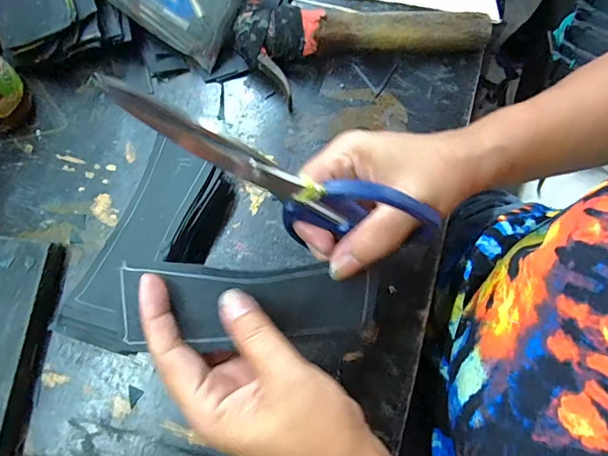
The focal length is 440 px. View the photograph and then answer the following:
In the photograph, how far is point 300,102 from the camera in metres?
0.388

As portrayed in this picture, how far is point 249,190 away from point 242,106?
3.19 inches

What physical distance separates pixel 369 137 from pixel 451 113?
0.160 m

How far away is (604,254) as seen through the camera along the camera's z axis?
218 mm

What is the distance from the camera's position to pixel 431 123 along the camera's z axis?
383 mm

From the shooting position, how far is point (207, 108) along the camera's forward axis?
1.276 feet

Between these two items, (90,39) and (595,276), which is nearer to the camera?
(595,276)

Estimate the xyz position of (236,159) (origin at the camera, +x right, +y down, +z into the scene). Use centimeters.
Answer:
(-3.3, -3.3, 21.2)

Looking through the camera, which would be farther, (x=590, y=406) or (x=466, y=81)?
(x=466, y=81)

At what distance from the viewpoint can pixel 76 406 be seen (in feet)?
1.057

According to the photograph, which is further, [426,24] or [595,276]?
[426,24]

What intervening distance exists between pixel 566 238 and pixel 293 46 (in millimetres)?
256

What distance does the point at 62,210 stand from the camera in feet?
1.193

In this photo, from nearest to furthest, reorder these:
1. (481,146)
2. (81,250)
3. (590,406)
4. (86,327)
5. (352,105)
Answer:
(590,406) → (481,146) → (86,327) → (81,250) → (352,105)

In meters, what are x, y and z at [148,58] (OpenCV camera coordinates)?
(-0.143, -0.156, 0.398)

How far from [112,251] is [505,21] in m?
1.306

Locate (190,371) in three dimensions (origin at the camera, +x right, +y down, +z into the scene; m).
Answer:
(-0.059, 0.074, 0.226)

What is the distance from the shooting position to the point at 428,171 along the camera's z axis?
0.838ft

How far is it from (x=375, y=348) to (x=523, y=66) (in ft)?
3.094

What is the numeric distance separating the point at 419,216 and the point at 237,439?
0.492 feet

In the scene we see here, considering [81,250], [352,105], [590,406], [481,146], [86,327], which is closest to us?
[590,406]

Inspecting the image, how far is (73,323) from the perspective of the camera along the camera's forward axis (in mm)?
308

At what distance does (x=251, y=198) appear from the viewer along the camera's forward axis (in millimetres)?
366
